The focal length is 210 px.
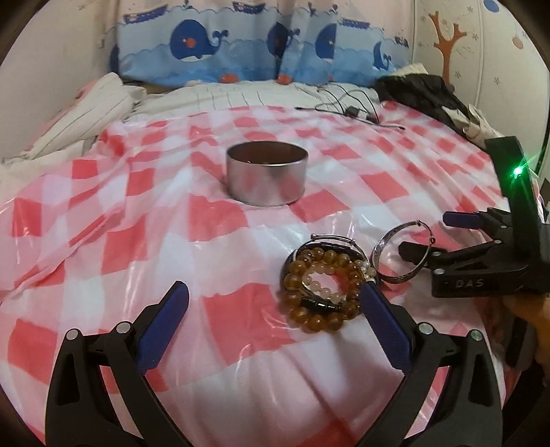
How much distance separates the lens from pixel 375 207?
22.7cm

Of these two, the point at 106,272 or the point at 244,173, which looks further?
the point at 244,173

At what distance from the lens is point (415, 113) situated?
59.5cm

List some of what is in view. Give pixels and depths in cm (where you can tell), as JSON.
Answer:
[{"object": "checked plastic sheet", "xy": [137, 240], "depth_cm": 16.5}, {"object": "round metal tin", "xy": [266, 177], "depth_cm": 21.6}, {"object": "silver bangle", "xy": [402, 252]}]

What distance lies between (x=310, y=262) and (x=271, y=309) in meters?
0.050

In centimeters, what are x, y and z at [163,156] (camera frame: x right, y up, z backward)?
(-18.5, 11.2, -30.8)

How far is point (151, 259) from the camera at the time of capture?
15.4 centimetres

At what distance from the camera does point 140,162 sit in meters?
0.285

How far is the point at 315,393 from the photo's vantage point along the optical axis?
0.087m

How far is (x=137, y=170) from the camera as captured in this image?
0.255m

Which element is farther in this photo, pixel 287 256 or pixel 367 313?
pixel 287 256

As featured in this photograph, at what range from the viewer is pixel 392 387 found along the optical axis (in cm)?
8.5

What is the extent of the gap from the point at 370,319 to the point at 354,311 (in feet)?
0.109

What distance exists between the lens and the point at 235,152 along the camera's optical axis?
10.36 inches

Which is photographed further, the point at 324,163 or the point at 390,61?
the point at 390,61

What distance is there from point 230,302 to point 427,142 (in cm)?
65.1

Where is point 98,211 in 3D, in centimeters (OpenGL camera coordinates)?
(-19.4, 1.3, -17.6)

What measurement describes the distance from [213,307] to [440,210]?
29.6cm
